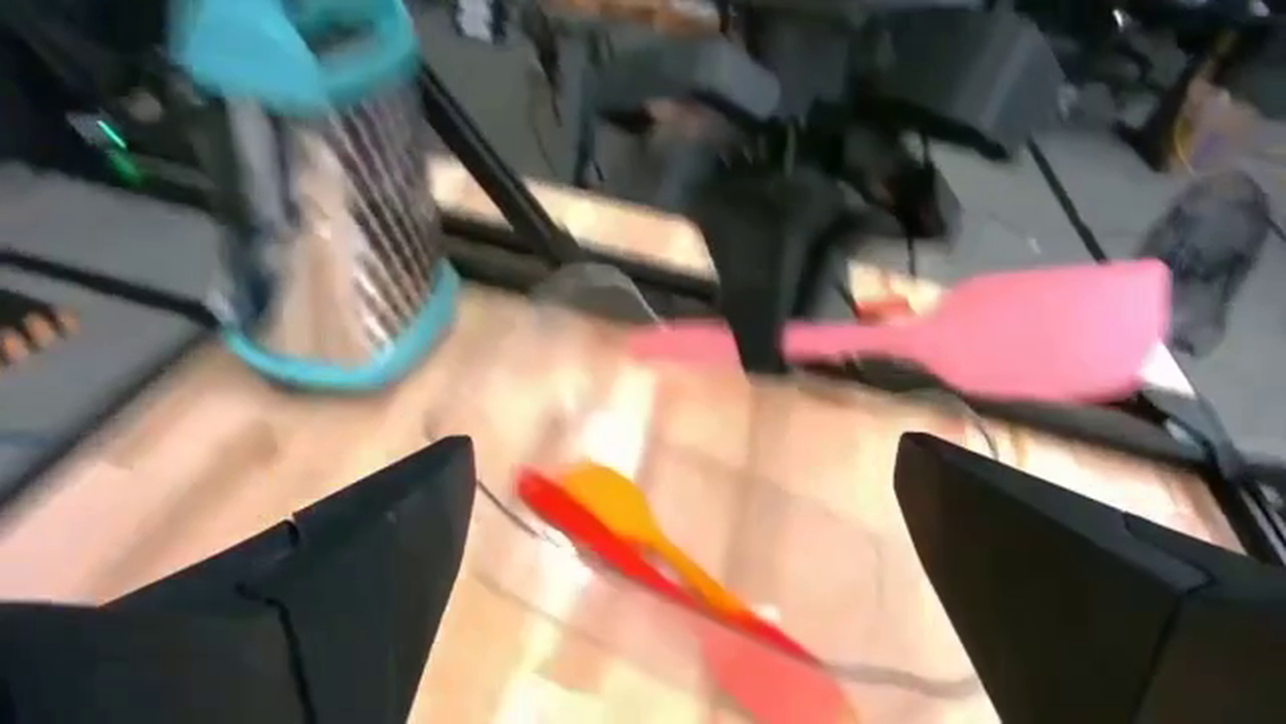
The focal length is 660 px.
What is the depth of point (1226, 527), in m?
0.453
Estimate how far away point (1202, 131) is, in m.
3.287
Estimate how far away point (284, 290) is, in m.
0.382
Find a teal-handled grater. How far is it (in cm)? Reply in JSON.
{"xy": [302, 69], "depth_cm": 30.5}
